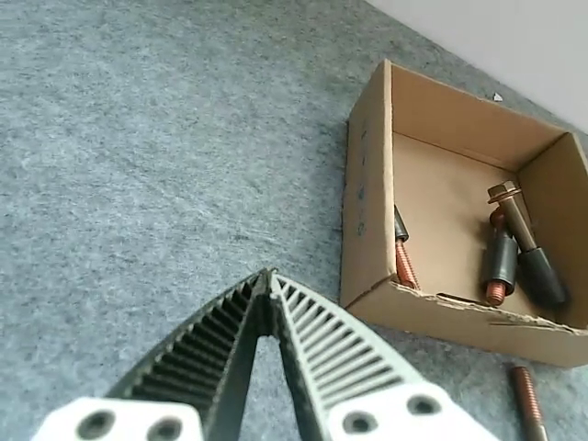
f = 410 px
The point at [43, 156] sits 8.1 inches from the camera.
From where the picture was taken, the point at [382, 268] is about 7.0 inches away.
Between the point at [457, 218] and the point at [97, 243], the greater distance from the camera belongs to the point at [457, 218].
The point at [358, 121] and the point at [126, 419] differ in depth, and the closer of them is the point at [126, 419].
The vector from the point at [457, 218] to the point at [43, 156] has a length of 9.7 inches.
The point at [172, 387] sits 3.3 inches from the camera.
